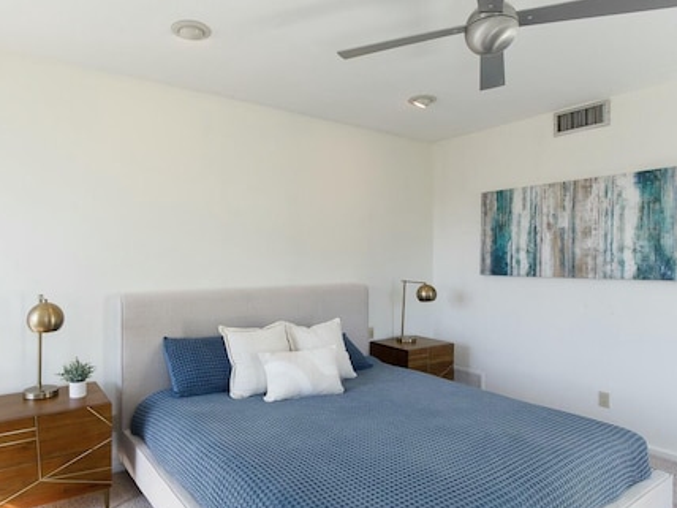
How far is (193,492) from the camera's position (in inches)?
73.4

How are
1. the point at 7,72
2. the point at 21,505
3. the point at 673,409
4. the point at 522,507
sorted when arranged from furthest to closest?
the point at 673,409
the point at 7,72
the point at 21,505
the point at 522,507

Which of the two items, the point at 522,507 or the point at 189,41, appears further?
the point at 189,41

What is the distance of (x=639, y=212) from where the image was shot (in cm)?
346

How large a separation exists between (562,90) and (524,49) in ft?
2.75

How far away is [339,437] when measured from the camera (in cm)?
206

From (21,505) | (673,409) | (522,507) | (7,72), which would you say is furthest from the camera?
(673,409)

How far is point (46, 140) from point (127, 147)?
46cm

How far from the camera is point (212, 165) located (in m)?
3.24

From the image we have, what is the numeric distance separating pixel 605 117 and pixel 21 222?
394cm

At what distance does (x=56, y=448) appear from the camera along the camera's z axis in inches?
83.7

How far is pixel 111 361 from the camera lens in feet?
9.06

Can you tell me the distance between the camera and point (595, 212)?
3.66m

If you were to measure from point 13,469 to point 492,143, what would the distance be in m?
4.17

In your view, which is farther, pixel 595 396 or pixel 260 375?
pixel 595 396

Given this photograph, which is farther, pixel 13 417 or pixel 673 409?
pixel 673 409

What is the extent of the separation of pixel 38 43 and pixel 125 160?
0.77 metres

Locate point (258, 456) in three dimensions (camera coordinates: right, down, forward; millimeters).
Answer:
(-326, 811, 1831)

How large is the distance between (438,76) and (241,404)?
2356 millimetres

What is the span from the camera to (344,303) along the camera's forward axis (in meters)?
3.83

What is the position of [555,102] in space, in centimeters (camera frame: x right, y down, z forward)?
(157, -112, 367)

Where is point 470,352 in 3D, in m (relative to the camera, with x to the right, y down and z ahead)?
(1.18, 0.90, 4.45)

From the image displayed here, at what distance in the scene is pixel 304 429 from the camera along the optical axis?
2.13 m
